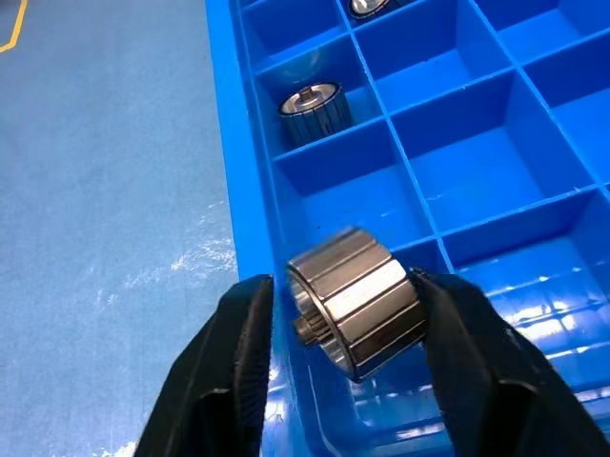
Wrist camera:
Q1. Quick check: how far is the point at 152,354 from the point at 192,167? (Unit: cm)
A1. 11 centimetres

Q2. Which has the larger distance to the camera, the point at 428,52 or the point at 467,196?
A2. the point at 428,52

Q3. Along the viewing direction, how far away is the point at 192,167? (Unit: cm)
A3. 23 centimetres

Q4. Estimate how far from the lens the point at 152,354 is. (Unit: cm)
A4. 18 centimetres

